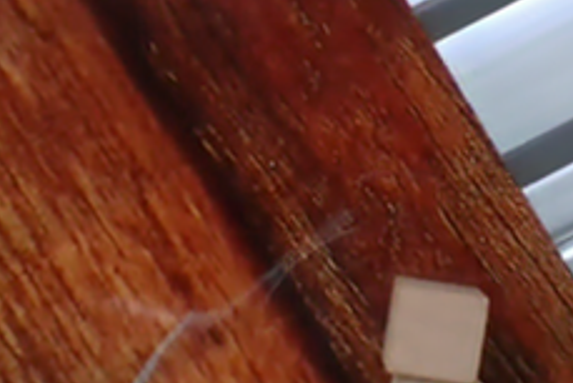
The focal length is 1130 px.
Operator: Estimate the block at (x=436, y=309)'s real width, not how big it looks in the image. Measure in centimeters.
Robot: approximately 2.0 centimeters
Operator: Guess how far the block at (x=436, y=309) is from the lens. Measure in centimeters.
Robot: approximately 24.3 centimeters
